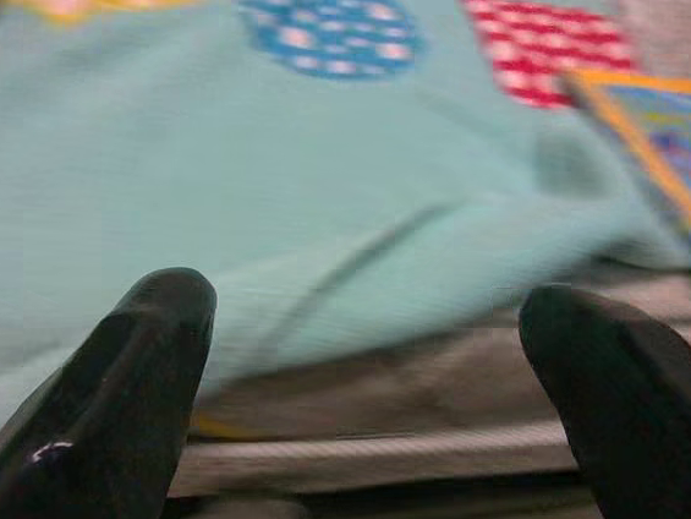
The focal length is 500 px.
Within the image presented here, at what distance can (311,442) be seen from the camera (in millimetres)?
218

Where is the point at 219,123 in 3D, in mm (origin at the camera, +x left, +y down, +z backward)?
(61, -66, -239)

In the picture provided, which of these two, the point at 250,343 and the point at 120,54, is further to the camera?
the point at 120,54

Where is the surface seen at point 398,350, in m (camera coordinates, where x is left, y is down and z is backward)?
(-0.021, 0.036, -0.197)

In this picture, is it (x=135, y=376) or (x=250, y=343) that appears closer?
(x=135, y=376)

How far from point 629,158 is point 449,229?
0.150 meters

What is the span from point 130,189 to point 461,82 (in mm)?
211

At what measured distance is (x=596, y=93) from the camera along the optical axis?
326 mm

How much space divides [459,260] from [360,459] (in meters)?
0.104

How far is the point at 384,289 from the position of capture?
0.189 meters

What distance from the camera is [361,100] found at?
0.276 metres

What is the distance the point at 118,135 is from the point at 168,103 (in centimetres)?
3.2

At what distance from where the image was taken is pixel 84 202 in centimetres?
19.6

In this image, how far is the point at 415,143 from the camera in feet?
0.856

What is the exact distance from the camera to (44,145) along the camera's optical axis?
20.9cm

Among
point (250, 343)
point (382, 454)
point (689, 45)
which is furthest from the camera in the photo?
point (689, 45)

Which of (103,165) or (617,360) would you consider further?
(103,165)

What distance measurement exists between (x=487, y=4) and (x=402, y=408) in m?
0.331

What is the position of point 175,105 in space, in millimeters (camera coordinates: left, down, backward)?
(82, -74, -240)

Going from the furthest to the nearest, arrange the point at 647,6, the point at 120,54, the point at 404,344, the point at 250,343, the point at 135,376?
the point at 647,6 → the point at 120,54 → the point at 404,344 → the point at 250,343 → the point at 135,376

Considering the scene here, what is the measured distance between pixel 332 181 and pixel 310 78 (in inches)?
3.32

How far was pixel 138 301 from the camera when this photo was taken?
0.080 m

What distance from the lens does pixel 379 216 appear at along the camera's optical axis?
0.217m
